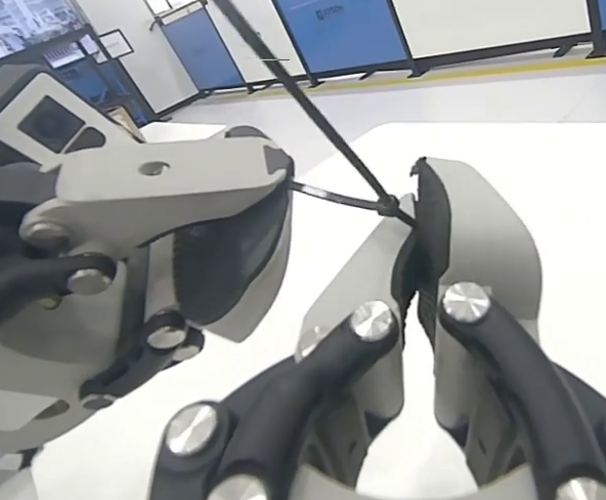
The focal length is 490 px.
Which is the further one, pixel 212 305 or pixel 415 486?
pixel 415 486

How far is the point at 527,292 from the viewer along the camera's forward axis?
0.096 metres

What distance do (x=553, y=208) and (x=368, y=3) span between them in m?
3.205

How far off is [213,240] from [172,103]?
560.0 centimetres

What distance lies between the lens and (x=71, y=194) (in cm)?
11.5

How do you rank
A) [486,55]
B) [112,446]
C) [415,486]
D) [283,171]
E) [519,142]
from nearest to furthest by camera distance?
[283,171] < [415,486] < [112,446] < [519,142] < [486,55]

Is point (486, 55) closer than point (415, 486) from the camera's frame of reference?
No

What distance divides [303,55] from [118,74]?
73.42 inches

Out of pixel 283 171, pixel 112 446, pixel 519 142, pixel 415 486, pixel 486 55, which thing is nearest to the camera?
pixel 283 171

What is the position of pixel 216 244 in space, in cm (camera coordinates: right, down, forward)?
(-2.0, -0.2, 12.9)

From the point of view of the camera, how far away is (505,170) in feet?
1.493

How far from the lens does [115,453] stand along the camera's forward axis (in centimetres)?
40.8

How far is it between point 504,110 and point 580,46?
0.702 meters

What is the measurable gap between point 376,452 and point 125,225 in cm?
22.6

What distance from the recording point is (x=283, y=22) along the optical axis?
3982 mm

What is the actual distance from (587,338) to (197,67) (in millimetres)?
5659

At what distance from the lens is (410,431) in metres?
0.285

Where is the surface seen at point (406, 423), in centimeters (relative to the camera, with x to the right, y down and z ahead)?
(6.8, 10.6, 29.0)

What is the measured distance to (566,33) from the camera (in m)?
2.104

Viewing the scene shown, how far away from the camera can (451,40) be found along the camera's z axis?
8.943ft

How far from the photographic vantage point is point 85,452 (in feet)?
1.406

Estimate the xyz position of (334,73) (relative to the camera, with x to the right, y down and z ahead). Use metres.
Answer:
(0.304, -1.528, 3.887)
